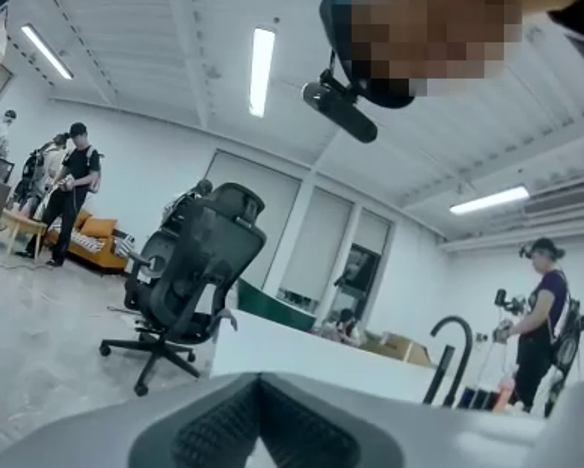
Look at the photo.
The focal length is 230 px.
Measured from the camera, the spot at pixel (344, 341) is 2.66 meters away.
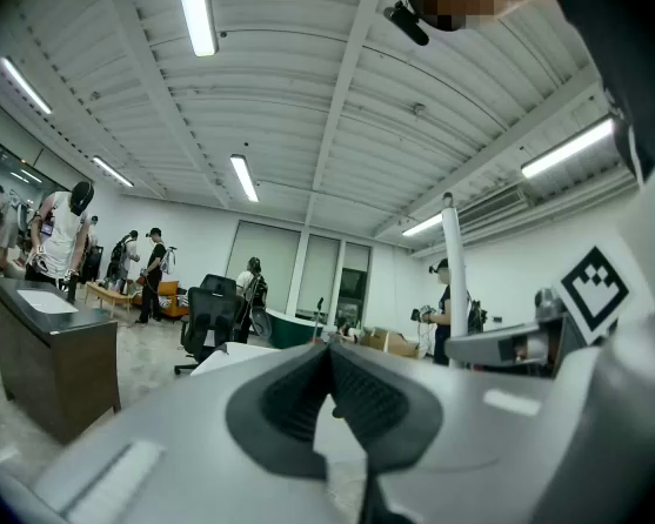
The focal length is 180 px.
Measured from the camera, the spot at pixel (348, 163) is 2.12 meters away.
